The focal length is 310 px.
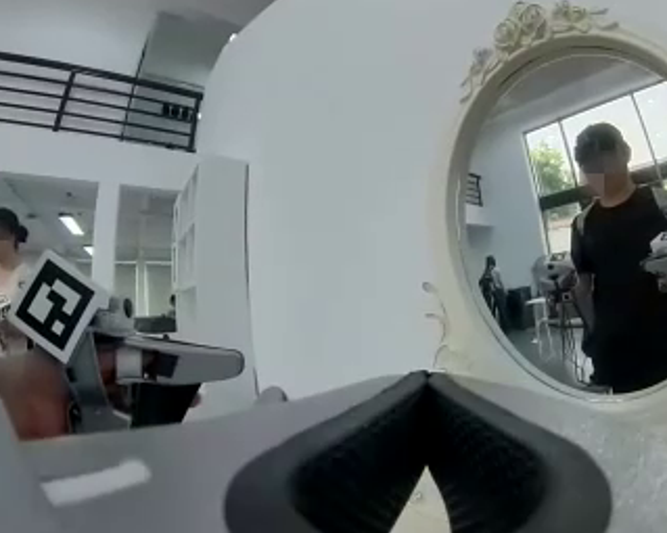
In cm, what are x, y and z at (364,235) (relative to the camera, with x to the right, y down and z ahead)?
(7.3, -7.5, 75.6)

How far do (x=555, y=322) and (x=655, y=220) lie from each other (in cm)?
21.0

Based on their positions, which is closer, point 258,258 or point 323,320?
point 323,320

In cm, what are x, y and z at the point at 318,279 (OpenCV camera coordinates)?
(-4.4, 3.7, 95.8)

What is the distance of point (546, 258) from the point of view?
15.82 inches

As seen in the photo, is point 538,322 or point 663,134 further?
point 538,322

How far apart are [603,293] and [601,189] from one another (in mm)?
153

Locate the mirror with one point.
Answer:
[636,220]

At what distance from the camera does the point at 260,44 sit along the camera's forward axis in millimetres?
1660

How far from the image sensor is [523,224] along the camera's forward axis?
432 millimetres

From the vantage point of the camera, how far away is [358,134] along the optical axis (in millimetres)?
776

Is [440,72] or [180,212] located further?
[180,212]

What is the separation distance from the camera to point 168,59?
356.3 centimetres

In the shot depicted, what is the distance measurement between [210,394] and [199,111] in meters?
3.04

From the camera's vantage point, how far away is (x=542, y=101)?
380mm

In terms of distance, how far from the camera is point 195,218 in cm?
148.9

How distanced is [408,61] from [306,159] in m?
0.49

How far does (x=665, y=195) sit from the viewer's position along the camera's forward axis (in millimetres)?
248
